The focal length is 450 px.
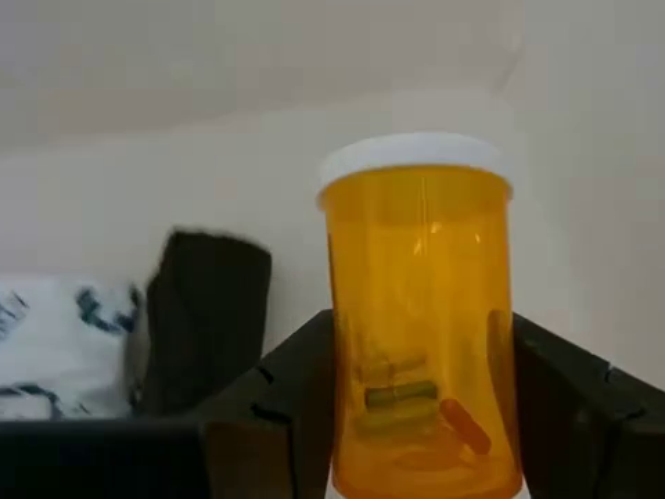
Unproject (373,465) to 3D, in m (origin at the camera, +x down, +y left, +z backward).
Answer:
(0.038, -0.007, -0.078)

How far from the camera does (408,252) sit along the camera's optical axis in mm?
81

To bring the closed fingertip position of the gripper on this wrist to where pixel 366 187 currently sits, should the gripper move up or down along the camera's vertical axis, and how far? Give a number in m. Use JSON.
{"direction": "up", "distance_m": 0.030}

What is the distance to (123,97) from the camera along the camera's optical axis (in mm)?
230

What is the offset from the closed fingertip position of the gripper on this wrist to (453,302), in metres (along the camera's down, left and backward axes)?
(-0.009, -0.002, 0.028)

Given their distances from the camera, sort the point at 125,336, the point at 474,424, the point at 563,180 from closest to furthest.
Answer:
the point at 474,424 < the point at 125,336 < the point at 563,180

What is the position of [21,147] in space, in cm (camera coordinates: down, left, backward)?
(-4.8, 14.6, -22.3)

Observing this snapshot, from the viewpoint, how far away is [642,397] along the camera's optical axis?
0.197 ft

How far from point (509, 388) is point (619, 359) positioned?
0.150 metres

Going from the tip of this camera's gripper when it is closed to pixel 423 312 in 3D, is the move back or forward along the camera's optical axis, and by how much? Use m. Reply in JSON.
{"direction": "back", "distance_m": 0.028}

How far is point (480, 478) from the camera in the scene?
7.5 cm

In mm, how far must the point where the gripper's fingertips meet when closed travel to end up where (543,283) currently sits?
124

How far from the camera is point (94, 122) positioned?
22.7 centimetres

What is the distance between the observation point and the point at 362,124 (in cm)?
22.6

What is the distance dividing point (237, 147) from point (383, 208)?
0.156 metres

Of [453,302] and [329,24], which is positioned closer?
[453,302]

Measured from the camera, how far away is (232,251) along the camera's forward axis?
0.191 m

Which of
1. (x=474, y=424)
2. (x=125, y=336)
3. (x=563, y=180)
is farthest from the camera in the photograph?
(x=563, y=180)

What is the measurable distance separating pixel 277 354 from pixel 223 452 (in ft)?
0.128

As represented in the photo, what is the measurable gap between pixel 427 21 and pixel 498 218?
0.650 feet

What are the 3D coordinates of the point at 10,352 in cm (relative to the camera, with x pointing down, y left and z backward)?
(3.5, 10.9, -16.2)

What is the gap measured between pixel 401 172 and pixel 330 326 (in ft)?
0.113

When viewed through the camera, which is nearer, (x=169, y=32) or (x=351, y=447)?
(x=351, y=447)

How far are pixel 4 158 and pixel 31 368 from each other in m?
0.113

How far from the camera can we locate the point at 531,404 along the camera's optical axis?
7.9 cm

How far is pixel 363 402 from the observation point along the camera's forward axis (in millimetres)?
81
